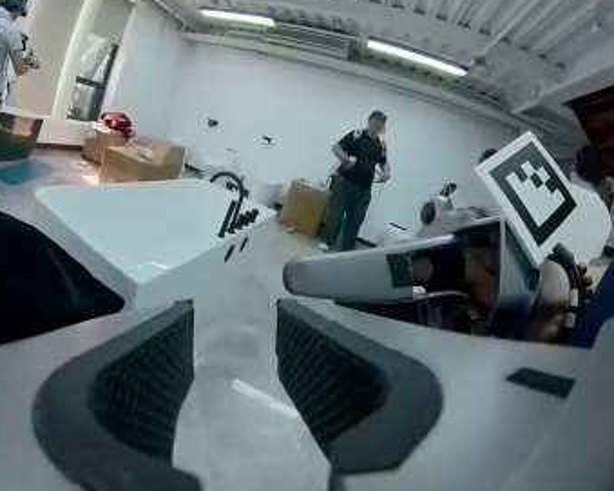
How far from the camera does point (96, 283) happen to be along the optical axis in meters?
0.37

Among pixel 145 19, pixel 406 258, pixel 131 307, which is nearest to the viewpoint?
pixel 406 258

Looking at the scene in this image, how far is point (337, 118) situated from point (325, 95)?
0.45m

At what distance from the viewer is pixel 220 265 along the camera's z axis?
1362mm

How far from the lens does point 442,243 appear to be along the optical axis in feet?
0.54

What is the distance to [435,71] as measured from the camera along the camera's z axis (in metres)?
3.60

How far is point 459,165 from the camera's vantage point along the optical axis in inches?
162.35

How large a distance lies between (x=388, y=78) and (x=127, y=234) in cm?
419.6

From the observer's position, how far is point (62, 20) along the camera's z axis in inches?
69.23

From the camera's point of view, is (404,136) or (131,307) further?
(404,136)

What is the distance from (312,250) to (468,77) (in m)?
3.34

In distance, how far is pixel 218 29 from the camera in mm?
3766

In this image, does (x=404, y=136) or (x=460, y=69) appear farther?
(x=404, y=136)

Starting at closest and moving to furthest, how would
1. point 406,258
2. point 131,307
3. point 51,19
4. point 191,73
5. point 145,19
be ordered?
point 406,258, point 131,307, point 51,19, point 145,19, point 191,73

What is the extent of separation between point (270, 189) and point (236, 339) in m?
2.93

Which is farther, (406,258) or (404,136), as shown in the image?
(404,136)

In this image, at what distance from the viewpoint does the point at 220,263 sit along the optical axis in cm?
134.7

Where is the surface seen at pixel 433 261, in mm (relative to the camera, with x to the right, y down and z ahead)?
(75, 12, 167)

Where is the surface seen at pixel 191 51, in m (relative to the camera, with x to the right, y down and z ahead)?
(-2.147, -3.759, 4.073)

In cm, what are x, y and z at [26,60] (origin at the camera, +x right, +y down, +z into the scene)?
(-179.4, -111.4, 88.0)

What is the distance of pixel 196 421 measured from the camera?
102.1 cm

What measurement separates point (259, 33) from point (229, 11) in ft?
3.43

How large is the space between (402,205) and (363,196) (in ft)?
5.05
